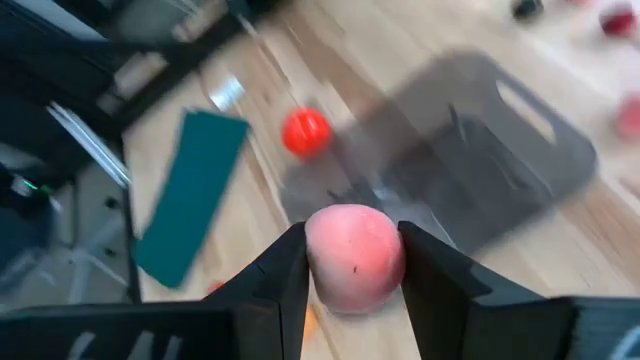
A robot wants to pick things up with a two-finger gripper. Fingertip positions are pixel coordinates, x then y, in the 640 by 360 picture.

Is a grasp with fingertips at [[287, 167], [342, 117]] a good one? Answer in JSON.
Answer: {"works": true}

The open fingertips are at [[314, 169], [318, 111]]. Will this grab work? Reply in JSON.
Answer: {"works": true}

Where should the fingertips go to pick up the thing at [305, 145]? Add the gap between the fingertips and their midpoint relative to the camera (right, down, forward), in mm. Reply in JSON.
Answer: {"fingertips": [[290, 163], [335, 117]], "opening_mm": 76, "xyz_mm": [-16, -48, 381]}

